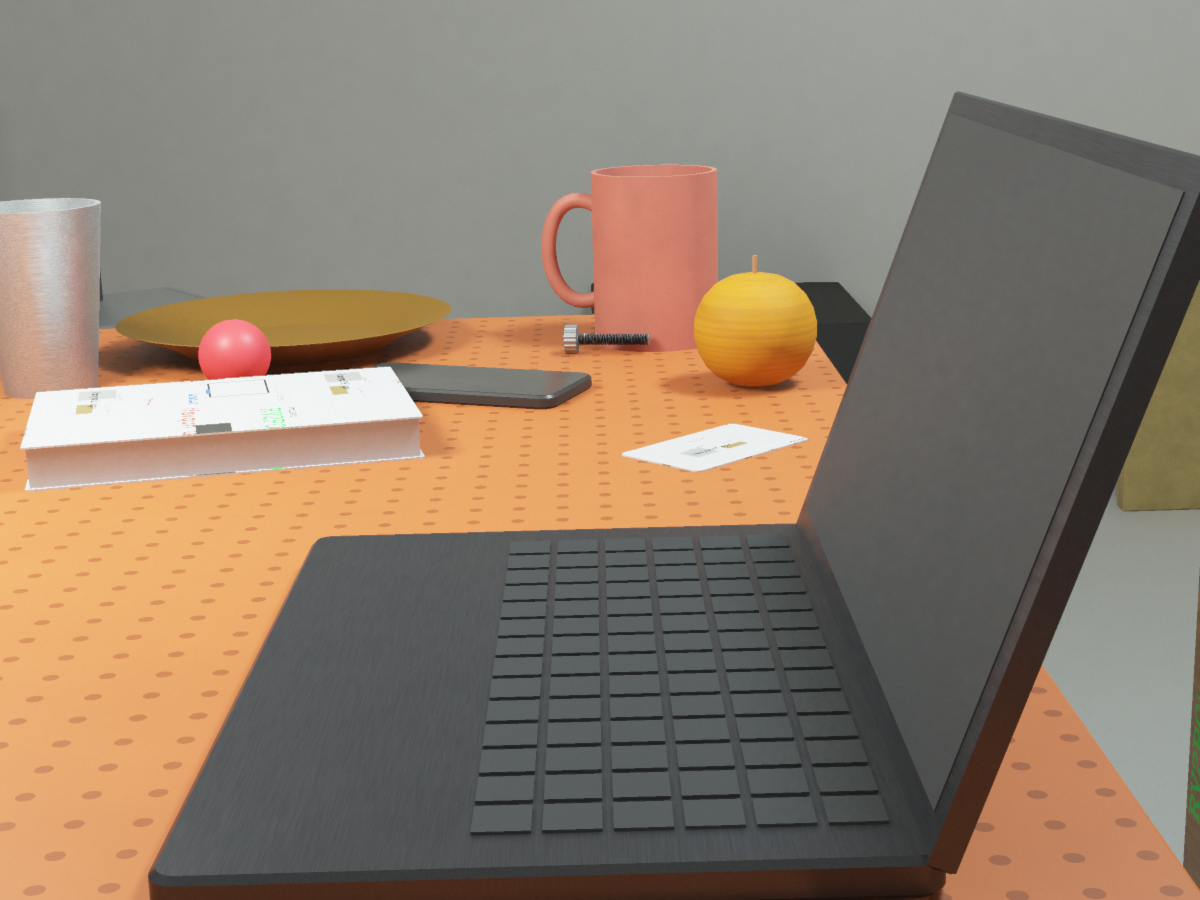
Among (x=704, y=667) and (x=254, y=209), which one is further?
(x=254, y=209)

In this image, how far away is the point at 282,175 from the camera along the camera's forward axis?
13.814 feet

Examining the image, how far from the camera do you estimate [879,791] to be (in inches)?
19.77

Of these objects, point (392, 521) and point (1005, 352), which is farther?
point (392, 521)

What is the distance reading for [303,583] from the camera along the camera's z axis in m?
0.695

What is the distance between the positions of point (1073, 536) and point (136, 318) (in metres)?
0.917

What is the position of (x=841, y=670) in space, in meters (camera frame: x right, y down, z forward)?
(0.078, 0.072, 0.592)

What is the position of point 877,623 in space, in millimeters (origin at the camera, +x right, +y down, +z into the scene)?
(88, 55, 580)

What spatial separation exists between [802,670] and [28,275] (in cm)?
64.7

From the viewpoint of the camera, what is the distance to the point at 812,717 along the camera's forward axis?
55.2 cm

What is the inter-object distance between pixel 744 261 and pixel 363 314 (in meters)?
2.863

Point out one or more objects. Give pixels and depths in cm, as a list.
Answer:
- laptop (739, 643): 61.6 cm
- cup (49, 295): 107.4 cm

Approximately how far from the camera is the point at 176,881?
464 mm

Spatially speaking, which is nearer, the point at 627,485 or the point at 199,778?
the point at 199,778

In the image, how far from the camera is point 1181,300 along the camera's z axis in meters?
0.428

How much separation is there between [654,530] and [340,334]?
1.814ft

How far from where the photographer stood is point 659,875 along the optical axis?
1.521 feet

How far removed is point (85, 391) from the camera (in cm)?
100.3
